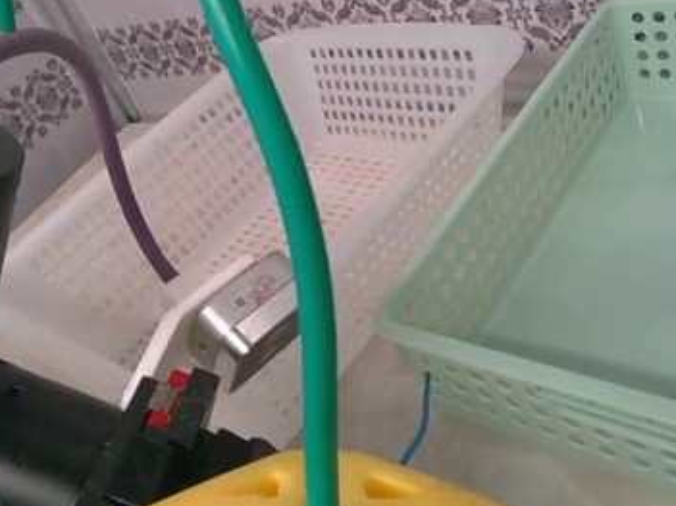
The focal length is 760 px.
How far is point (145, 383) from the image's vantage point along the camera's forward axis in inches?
8.85

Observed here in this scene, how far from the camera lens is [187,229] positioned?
58.5 centimetres

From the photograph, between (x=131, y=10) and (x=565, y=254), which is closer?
(x=565, y=254)

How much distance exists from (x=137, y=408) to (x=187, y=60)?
2.247 ft

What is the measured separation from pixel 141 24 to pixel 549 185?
53.7 centimetres

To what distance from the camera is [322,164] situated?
657mm

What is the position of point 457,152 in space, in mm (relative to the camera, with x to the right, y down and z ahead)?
(75, -64, 478)

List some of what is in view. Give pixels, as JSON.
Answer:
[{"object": "green cable", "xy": [264, 139]}]

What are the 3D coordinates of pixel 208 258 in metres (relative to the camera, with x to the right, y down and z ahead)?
(-0.102, 0.004, 0.598)

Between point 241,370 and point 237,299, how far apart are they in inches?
0.97

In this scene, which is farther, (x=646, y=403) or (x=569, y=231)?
(x=569, y=231)

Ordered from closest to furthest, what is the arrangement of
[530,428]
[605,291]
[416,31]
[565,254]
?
1. [530,428]
2. [605,291]
3. [565,254]
4. [416,31]

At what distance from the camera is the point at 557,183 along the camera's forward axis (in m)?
0.51

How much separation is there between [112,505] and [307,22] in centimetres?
59.3

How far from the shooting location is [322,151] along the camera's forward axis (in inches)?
26.14

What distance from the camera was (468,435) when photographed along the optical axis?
16.21 inches

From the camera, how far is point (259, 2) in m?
0.73

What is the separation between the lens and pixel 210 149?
0.60 meters
